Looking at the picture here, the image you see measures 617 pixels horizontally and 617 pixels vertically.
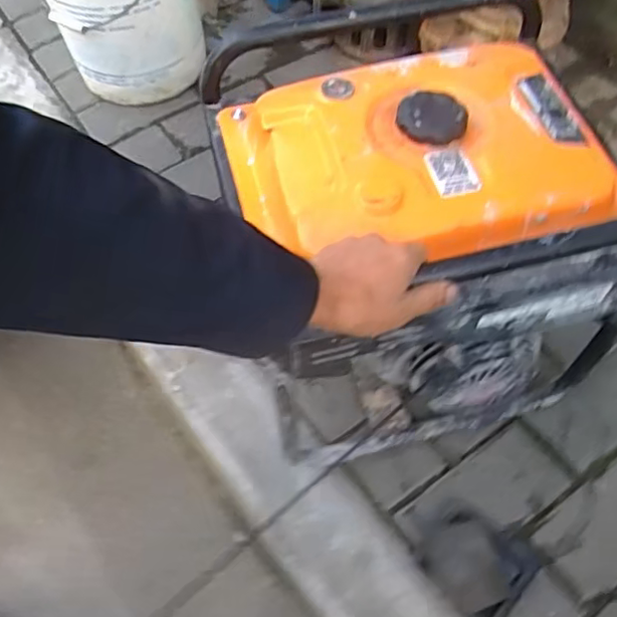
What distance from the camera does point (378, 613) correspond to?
32.14 inches

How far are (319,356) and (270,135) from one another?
0.803ft

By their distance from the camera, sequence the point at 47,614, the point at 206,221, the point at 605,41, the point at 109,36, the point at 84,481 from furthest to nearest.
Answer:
the point at 605,41 → the point at 109,36 → the point at 84,481 → the point at 47,614 → the point at 206,221

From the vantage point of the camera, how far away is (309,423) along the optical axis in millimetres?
977

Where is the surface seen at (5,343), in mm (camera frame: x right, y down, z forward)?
(-607, 70, 1247)

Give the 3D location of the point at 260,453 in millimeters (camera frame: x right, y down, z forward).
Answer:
(-72, 221, 936)

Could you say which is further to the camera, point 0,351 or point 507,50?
point 0,351

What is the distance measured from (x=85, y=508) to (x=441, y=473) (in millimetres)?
608

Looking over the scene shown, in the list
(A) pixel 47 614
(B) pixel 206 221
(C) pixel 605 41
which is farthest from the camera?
(C) pixel 605 41

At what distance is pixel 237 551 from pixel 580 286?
2.323 feet

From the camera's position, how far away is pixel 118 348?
122.1 centimetres

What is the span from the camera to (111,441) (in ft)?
3.692

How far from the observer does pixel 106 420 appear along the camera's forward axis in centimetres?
114.5

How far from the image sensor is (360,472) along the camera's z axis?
924 mm

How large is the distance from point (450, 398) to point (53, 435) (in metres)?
0.747

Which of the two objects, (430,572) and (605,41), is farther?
(605,41)

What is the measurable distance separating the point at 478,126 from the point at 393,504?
0.540 m

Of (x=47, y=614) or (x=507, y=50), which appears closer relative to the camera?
(x=507, y=50)

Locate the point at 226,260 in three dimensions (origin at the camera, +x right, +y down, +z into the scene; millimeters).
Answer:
(-48, -28, 369)

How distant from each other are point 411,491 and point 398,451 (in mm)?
61

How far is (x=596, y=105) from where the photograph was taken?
1342 millimetres

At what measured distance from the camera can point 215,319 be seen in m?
0.386

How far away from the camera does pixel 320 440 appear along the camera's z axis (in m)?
0.940
